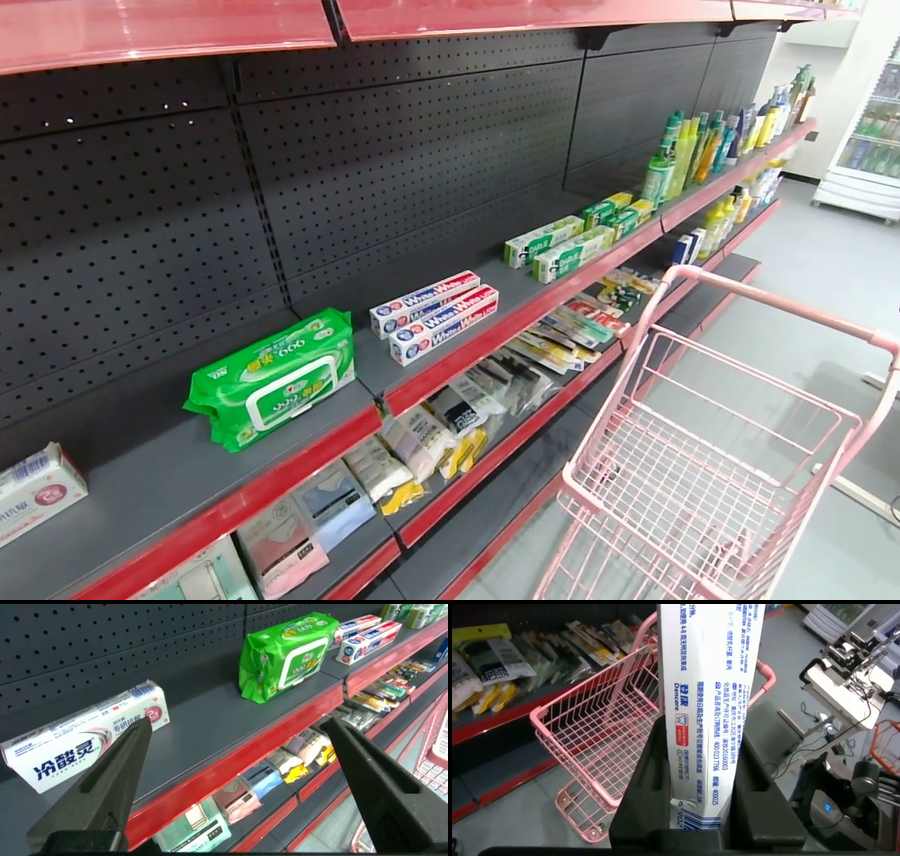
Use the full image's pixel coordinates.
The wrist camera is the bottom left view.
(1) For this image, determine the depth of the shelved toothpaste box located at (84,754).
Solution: From the lens, the shelved toothpaste box located at (84,754) is about 29.9 cm away.
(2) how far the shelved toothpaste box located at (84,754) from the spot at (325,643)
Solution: The segment joining the shelved toothpaste box located at (84,754) and the spot at (325,643) has a length of 43.0 cm.
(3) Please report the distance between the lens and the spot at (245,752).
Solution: In camera coordinates, the spot at (245,752) has a depth of 34.3 cm.
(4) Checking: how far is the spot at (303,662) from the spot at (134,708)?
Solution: Between the spot at (303,662) and the spot at (134,708), the distance is 28.6 cm.
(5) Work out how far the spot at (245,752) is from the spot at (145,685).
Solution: The estimated distance from the spot at (145,685) to the spot at (245,752) is 17.8 cm.
